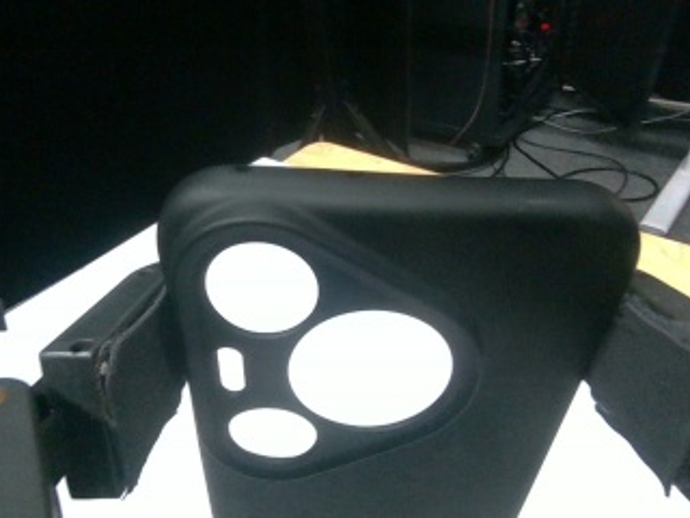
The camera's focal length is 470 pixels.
the spot at (447, 37) further from lens than the black phone case at (384, 357)
True or false?
True.

the spot at (550, 266) further from lens than the spot at (438, 480)
True or false?
False.

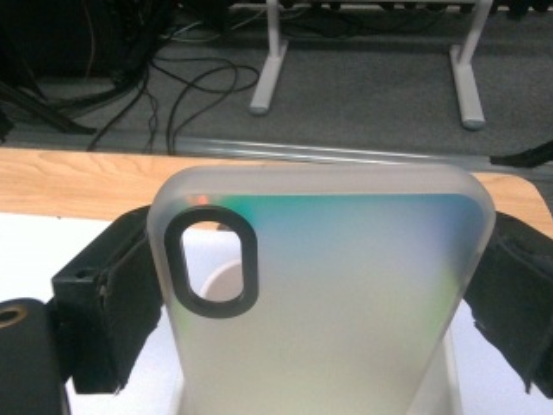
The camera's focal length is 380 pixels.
the spot at (40, 94) further from lens than the spot at (49, 175)
True or false?
True.

the translucent phone case at (315, 293) further from lens than the spot at (529, 21)
True or false?
False.

